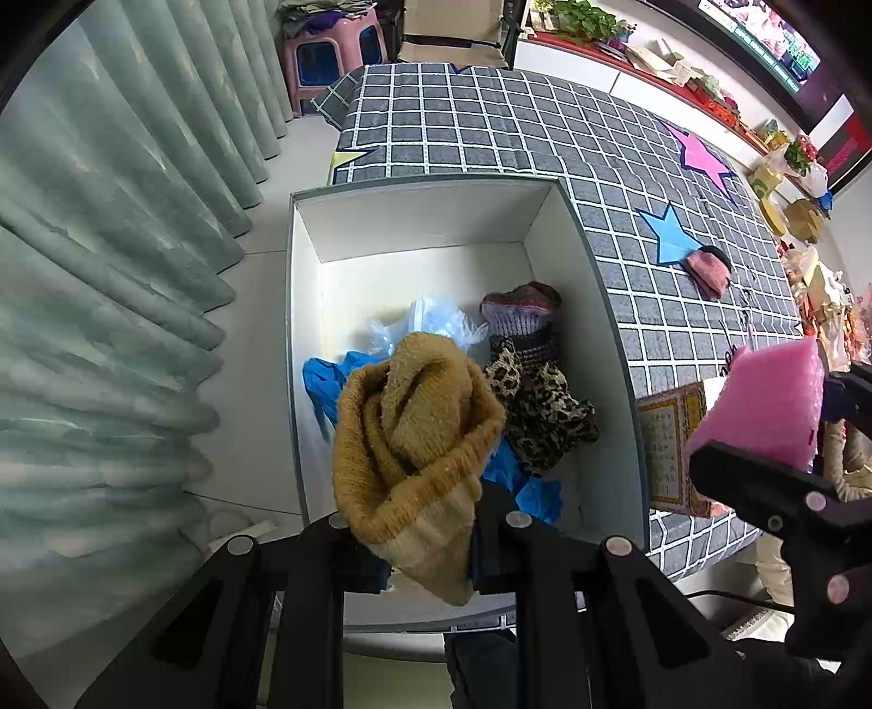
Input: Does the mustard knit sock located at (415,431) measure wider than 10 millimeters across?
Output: Yep.
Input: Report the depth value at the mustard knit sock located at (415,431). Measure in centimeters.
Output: I'd estimate 7.3 centimeters.
